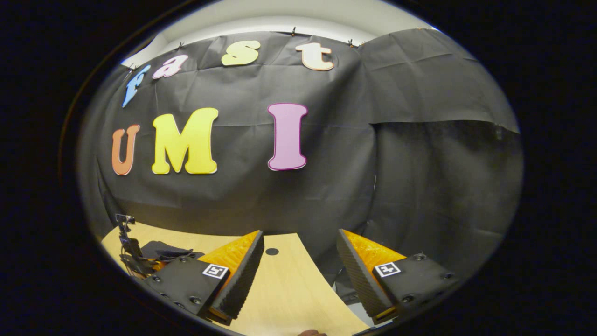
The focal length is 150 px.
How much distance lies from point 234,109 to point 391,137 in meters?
0.76

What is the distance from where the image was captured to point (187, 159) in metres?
0.49

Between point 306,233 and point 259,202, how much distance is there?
31.3cm

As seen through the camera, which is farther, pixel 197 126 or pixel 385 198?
pixel 385 198

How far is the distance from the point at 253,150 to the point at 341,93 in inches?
21.30

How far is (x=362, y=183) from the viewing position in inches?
28.47

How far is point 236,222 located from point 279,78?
2.628 feet

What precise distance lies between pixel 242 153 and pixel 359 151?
55.3 cm

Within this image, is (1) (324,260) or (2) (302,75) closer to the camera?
(2) (302,75)

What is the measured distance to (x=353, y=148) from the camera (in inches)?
27.70

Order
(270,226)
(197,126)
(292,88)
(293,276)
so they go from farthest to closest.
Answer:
(270,226) → (292,88) → (197,126) → (293,276)

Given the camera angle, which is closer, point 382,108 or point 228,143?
point 228,143

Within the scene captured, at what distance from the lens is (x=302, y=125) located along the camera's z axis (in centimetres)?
61.3

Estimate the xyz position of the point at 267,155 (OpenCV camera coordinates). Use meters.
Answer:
(-0.130, -0.074, 0.585)

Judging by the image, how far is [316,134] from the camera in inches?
25.43

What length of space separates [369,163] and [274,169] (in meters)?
0.48

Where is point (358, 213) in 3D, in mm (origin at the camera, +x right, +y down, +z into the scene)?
(319, 256, 731)

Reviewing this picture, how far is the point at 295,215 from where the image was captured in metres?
0.70

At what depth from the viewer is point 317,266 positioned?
28.54 inches

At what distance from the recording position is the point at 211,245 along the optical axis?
0.52 m

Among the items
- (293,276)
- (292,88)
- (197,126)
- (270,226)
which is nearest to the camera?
(293,276)

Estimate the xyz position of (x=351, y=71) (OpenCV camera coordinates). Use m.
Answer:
(0.299, -0.649, 0.624)

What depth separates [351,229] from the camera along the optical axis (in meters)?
0.73
